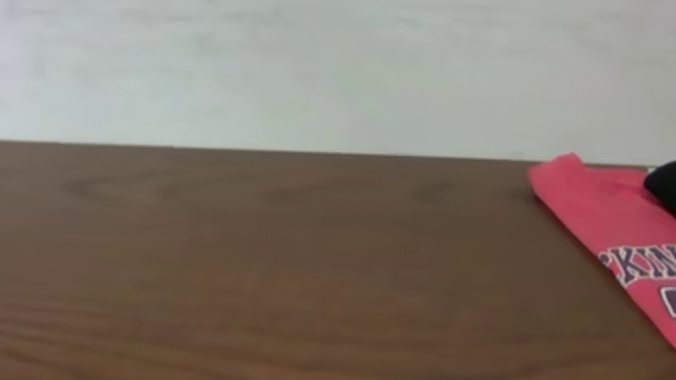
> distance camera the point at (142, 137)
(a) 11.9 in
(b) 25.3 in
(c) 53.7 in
(b)
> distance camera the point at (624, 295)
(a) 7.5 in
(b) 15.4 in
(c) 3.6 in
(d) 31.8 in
(b)
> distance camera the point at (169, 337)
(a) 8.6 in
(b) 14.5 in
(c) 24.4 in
(b)
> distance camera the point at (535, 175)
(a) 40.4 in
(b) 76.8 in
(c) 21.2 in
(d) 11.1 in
(c)
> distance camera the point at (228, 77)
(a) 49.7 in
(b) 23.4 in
(b)
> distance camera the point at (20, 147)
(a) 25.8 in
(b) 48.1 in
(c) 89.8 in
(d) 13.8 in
(a)
